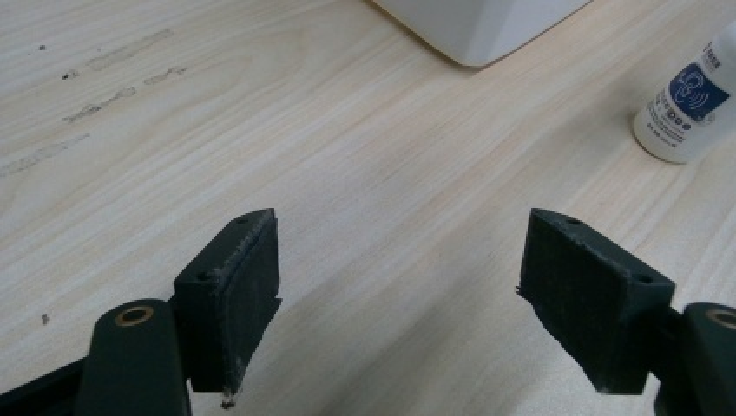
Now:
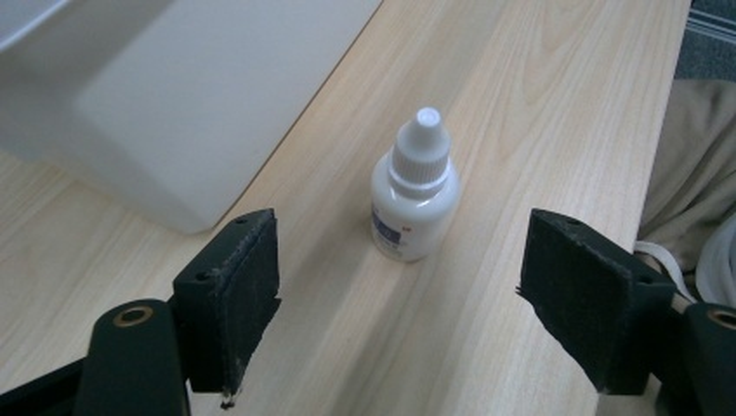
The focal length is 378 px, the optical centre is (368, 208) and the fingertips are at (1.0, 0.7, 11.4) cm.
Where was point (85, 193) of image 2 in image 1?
[358, 8]
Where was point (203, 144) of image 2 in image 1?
out of view
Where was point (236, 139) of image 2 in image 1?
out of view
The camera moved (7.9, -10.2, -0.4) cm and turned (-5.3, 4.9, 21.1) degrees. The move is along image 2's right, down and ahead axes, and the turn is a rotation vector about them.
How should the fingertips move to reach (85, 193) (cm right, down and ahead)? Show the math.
Same point in image 1: (358, 8)
Lens distortion: small
With the camera's turn undone = (358, 8) rotated by (5.3, -4.9, -21.1) degrees = (242, -17)
Disparity in y = -17 − 193 = -210 px
Pixels from centre = -17 − 208 = -225 px
Depth = (focal length × move down − pixels from centre × move ahead) ÷ disparity = (378 × (-10.2) − (-225) × (-0.4)) ÷ (-210) = (-3855.6 − 90) ÷ (-210) = -3945.6 ÷ (-210) = 18.8 cm
Right of the camera = (x − centre x) × depth ÷ focal length = (85 − 368) × 18.8 ÷ 378 = -14.1 cm
Down from the camera = (y − centre y) × depth ÷ focal length = (193 − 208) × 18.8 ÷ 378 = -0.7 cm
Offset = (right, down, depth) − fingertips = (-14.1, -0.7, 18.8) − (1.0, 0.7, 11.4) = (-15.1, -1.4, 7.4) cm
If I closed now, would that point be between the fingertips? no
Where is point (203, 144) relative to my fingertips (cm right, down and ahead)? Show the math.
Same point in image 1: out of view, so can't triangulate
Depth by eye ≈ 13.7 cm
Right of the camera = (x − centre x) × depth ÷ focal length = (203 − 368) × 13.7 ÷ 378 = -6.0 cm
Down from the camera = (y − centre y) × depth ÷ focal length = (144 − 208) × 13.7 ÷ 378 = -2.3 cm
Offset = (right, down, depth) − fingertips = (-6.0, -2.3, 13.7) − (1.0, 0.7, 11.4) = (-7.0, -3.0, 2.3) cm
If I closed now, would that point be between the fingertips? no
